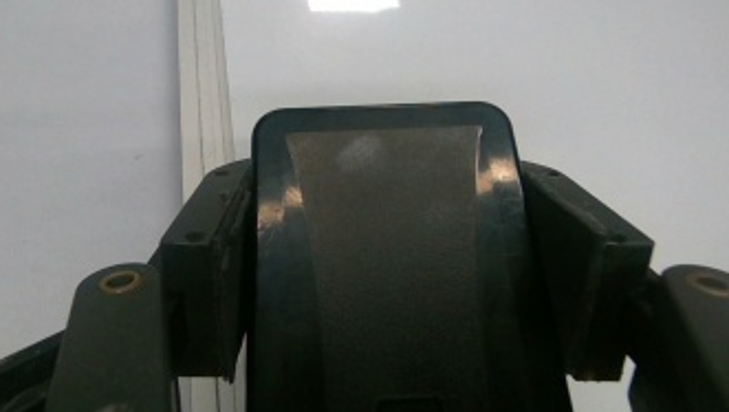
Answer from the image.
Measure how far the spot located at [382, 177] and the point at [287, 155] are from each other.
=> About 0.016 metres.
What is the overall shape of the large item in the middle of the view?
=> A rectangle with rounded corners.
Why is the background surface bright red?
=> It is not red; it is whitish-grey.
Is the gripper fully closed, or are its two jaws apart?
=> Its jaws are apart.
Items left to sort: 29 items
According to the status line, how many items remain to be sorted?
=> There are 29 items left to sort.
Please give distance of the point at [476, 382] from the point at [203, 351].
=> Just about 0.040 metres.
